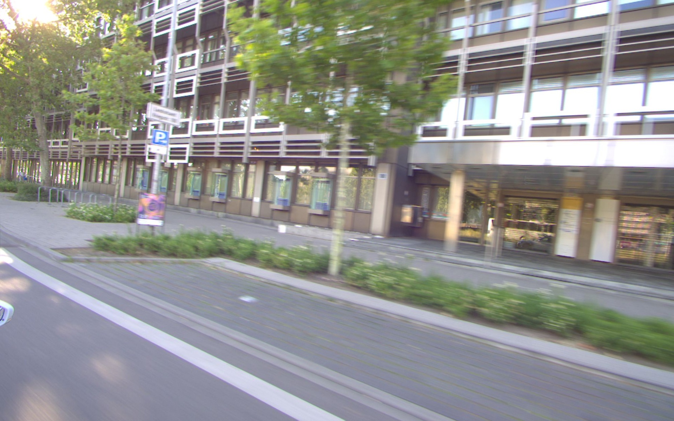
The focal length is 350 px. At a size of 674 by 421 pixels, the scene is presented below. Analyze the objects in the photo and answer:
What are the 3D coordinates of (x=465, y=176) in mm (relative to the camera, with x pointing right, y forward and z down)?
(4501, 12270, -1491)

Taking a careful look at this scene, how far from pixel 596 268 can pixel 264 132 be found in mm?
14649

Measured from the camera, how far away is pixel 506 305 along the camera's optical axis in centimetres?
519

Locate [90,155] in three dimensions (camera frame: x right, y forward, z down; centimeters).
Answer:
(-1996, 2792, -496)

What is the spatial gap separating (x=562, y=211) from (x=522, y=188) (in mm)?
1705

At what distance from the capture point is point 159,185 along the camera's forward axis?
957 inches

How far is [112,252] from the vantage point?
25.1ft

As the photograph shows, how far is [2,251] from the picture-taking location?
7108mm

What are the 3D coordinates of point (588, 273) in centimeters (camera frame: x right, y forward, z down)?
(684, 947, 141)

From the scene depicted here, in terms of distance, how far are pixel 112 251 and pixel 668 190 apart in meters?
15.3

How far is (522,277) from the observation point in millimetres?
9459

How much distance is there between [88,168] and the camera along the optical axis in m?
30.6

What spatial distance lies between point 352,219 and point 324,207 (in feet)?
5.72

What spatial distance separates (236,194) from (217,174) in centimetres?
172

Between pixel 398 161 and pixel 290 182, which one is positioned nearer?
pixel 398 161

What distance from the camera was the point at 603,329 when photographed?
15.1ft

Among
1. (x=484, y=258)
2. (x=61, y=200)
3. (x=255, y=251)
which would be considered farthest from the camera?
(x=61, y=200)

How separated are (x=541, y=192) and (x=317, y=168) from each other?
9936 millimetres

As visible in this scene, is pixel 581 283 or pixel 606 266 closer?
pixel 581 283

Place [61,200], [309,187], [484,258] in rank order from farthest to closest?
[61,200] > [309,187] > [484,258]

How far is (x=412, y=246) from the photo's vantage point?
12217 mm

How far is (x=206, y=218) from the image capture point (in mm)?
20003

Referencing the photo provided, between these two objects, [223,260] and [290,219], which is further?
[290,219]
